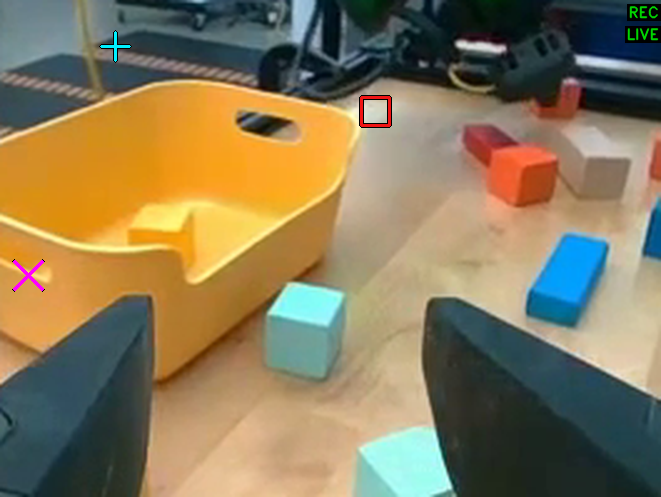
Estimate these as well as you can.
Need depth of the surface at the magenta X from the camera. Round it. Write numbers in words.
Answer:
thirty-three centimetres
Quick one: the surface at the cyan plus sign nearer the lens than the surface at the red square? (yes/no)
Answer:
no
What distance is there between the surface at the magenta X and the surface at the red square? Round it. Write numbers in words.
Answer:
forty-two centimetres
